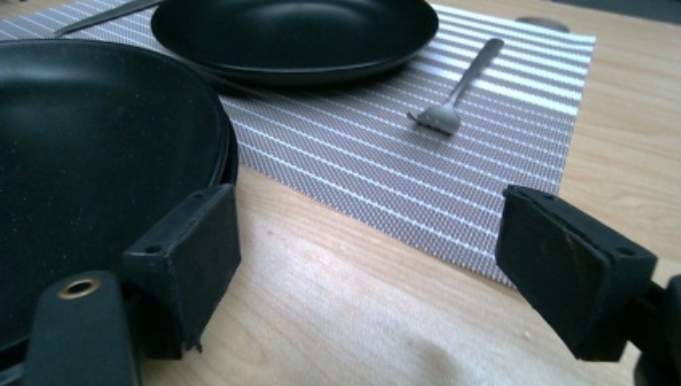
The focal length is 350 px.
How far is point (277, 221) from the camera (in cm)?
15.6
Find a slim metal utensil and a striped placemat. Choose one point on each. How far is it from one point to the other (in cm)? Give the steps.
Slim metal utensil: at (439, 116), depth ≈ 20.8 cm
Striped placemat: at (416, 180), depth ≈ 17.6 cm
Difference across the image ≈ 4.5 cm
Depth difference = 20.8 − 17.6 = 3.2 cm
Straight-line distance = √(difference across the image² + depth difference²) = √(4.5² + 3.2²) = 5.5 cm
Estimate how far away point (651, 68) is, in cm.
27.6
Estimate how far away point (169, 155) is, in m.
0.155
